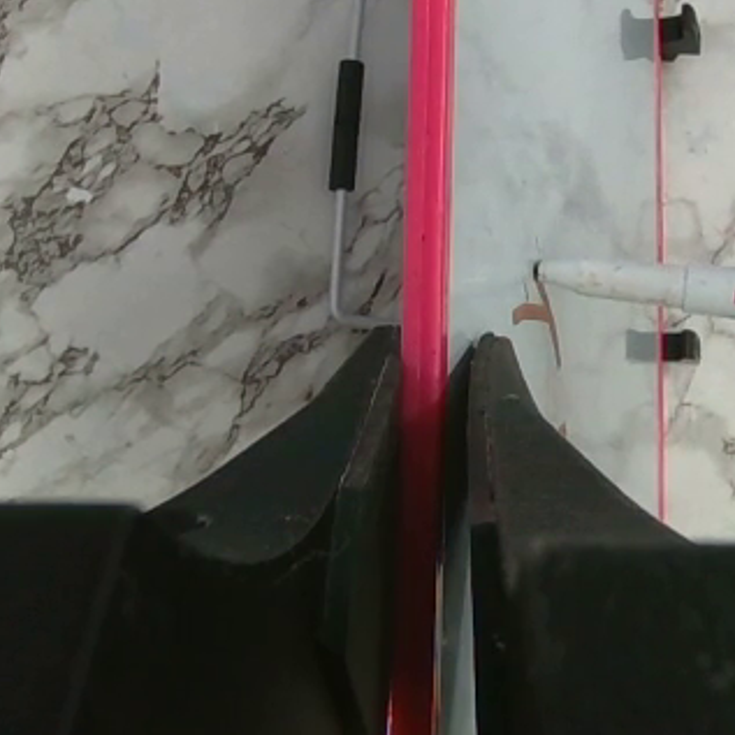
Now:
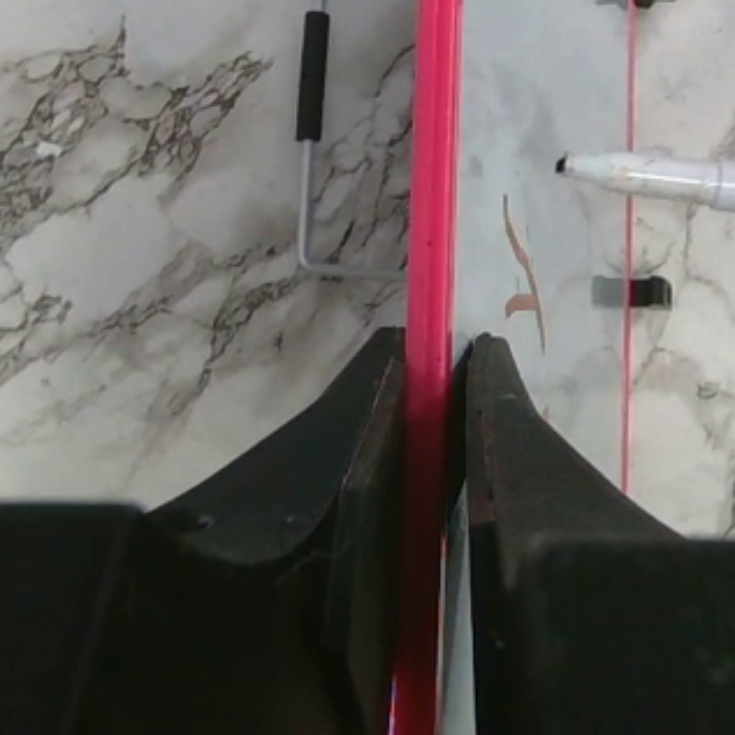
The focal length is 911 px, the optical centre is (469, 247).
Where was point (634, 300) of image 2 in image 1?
[665, 353]
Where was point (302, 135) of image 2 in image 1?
[335, 184]
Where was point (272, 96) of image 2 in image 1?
[305, 144]
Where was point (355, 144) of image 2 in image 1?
[387, 194]
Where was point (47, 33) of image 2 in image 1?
[80, 77]
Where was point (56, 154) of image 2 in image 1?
[87, 200]
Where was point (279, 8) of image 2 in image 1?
[313, 55]
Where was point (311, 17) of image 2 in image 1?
[345, 65]
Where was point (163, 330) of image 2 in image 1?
[192, 384]
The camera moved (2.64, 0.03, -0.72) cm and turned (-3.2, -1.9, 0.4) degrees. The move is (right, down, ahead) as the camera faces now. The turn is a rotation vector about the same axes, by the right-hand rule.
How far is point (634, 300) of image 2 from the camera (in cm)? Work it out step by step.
Match in image 1: (665, 353)
Lens distortion: small
Corrected for the turn = (665, 353) rotated by (3.2, 1.9, -0.4) degrees = (696, 301)
Parallax in x = 696 − 634 = 62 px
Pixels from centre = 696 − 469 = 227 px
Depth = (focal length × move right − pixels from centre × move ahead) / parallax = (911 × 2.64 − 227 × (-0.72)) / 62 = (2405.04 − (-163.44)) / 62 = 2568.48 / 62 = 41.4 cm
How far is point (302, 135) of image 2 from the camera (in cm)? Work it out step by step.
Match in image 1: (335, 184)
Lens distortion: small
Corrected for the turn = (335, 184) rotated by (3.2, 1.9, -0.4) degrees = (364, 134)
Parallax in x = 364 − 302 = 62 px
Pixels from centre = 364 − 469 = -105 px
Depth = (focal length × move right − pixels from centre × move ahead) / parallax = (911 × 2.64 − (-105) × (-0.72)) / 62 = (2405.04 − 75.6) / 62 = 2329.44 / 62 = 37.6 cm
